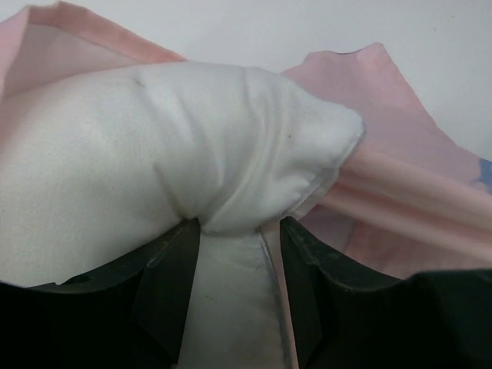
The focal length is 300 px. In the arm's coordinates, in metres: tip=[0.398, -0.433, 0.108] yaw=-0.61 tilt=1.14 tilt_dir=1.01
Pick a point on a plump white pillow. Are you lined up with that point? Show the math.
Plump white pillow: pixel (154, 138)
Going straight down, the gripper lands at: (236, 221)
Offset right in the picture ≈ -0.024 m
Offset up in the picture ≈ 0.026 m
Picture right, in the arm's axes = (cos(yaw), sin(yaw)) = (cos(-0.61), sin(-0.61)) = (0.820, -0.573)
Picture up, in the arm's axes = (-sin(yaw), cos(yaw)) = (0.573, 0.820)
Move = offset right × picture right + offset up × picture up = -0.024 × (0.820, -0.573) + 0.026 × (0.573, 0.820) = (-0.005, 0.035) m
New position = tip + move = (0.398, -0.433) + (-0.005, 0.035) = (0.393, -0.398) m
Length of the move = √((-0.005)² + 0.035²) = 0.035 m
Lined up (within 0.02 m)? 0.035 ≥ 0.02, so no
